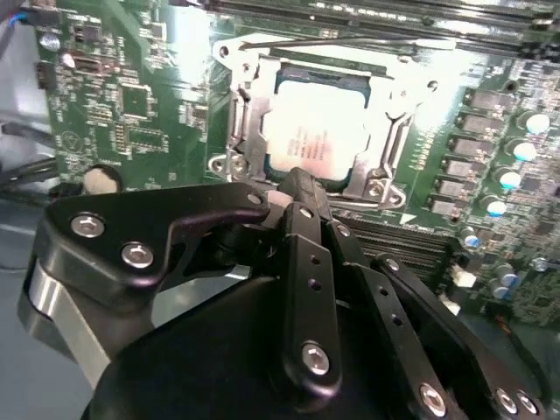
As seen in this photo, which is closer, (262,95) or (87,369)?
(87,369)

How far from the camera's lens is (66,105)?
0.606ft

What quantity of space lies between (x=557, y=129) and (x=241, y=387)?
17.5 centimetres

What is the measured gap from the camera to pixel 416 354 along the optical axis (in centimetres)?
7.5

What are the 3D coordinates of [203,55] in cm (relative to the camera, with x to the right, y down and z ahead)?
(-3.5, -7.2, 16.3)

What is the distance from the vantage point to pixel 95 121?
0.186m

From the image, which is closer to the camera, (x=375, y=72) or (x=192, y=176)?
(x=375, y=72)

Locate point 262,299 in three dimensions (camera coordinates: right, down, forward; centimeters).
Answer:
(-0.4, 2.1, 8.1)

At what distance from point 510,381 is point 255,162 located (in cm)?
13.1

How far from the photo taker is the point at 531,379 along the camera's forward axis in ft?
0.545

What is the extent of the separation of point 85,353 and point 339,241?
78 mm

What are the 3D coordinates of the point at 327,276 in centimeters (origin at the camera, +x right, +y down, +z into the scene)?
(1.3, 1.7, 8.9)

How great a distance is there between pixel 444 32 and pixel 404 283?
106 millimetres

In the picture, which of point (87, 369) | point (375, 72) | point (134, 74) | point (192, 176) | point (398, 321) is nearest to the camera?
point (87, 369)

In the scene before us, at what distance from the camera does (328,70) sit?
0.153 metres

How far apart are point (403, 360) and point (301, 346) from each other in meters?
0.024

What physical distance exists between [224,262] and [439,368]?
2.71 inches

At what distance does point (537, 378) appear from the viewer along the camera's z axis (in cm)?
16.4

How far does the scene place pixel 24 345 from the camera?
15.2 centimetres

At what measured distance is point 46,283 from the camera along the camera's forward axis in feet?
0.225

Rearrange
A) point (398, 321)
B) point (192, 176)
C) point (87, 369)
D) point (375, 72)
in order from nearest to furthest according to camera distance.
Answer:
point (87, 369) → point (398, 321) → point (375, 72) → point (192, 176)

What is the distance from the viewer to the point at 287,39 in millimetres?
152

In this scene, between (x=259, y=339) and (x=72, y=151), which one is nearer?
(x=259, y=339)
